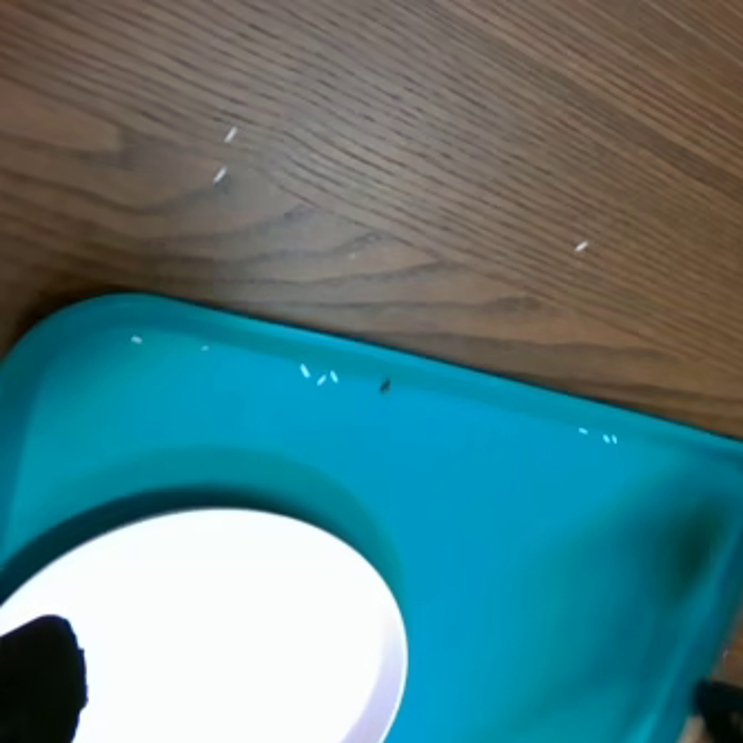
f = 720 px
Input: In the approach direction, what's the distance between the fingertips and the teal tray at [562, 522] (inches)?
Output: 9.4 in
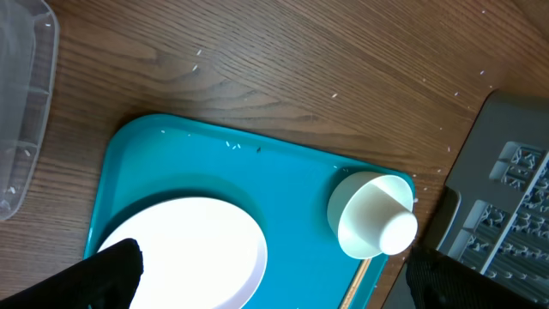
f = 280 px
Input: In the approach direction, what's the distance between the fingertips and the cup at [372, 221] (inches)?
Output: 7.1 in
